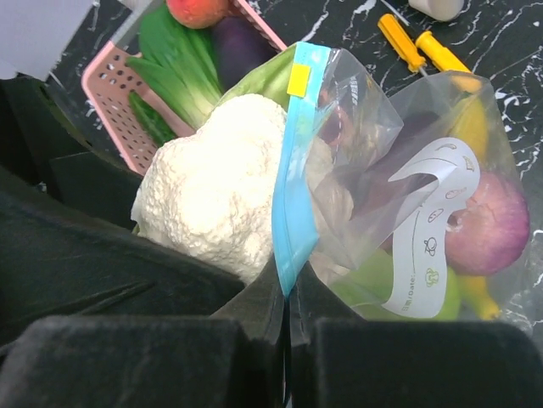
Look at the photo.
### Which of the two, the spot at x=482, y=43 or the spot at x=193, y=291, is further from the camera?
spot at x=482, y=43

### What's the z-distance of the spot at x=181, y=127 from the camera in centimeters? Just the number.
48.3

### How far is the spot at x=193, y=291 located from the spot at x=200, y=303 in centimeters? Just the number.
0.6

